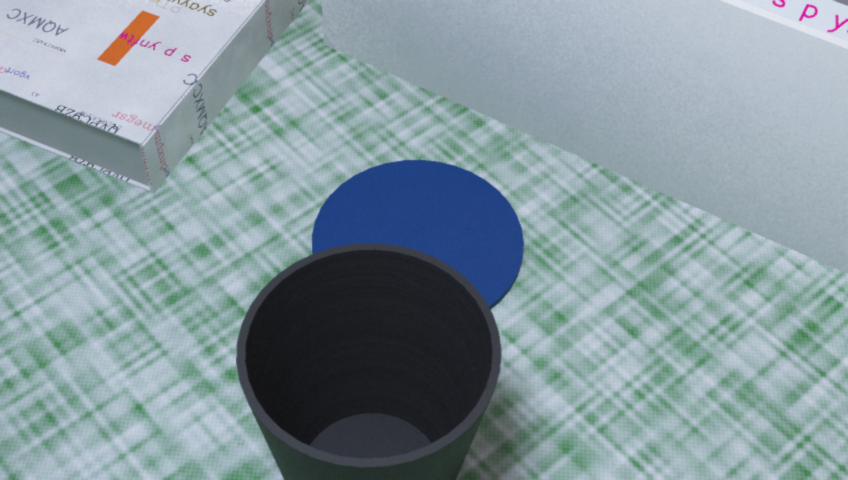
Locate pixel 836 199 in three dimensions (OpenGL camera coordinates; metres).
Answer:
(0.179, 0.018, -0.525)

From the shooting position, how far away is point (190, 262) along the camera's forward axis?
0.546 meters

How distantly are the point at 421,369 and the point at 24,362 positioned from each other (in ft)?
0.568

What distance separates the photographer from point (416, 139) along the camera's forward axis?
596mm

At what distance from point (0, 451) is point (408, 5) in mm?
273

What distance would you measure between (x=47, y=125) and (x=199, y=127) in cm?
7.1

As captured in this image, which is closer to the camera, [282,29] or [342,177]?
[342,177]

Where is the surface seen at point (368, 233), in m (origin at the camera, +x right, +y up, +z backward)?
(-0.025, 0.003, -0.554)

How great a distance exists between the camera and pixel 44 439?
48.9cm

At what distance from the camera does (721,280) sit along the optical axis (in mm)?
548

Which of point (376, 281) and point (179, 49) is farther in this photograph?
point (179, 49)

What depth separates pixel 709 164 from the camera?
1.804 ft

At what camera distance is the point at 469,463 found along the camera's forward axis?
488 millimetres

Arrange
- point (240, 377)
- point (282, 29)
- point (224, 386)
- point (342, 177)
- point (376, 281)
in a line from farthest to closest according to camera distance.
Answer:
1. point (282, 29)
2. point (342, 177)
3. point (224, 386)
4. point (376, 281)
5. point (240, 377)

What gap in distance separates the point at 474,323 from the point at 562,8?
0.174m

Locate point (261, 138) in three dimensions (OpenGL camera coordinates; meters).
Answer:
(-0.080, 0.050, -0.593)

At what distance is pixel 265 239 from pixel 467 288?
0.160 meters

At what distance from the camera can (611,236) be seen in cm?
56.2

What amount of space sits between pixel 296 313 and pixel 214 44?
198mm

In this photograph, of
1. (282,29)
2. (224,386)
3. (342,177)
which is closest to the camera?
(224,386)

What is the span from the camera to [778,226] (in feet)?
1.819

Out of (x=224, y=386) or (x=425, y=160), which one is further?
(x=425, y=160)

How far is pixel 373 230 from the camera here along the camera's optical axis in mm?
555
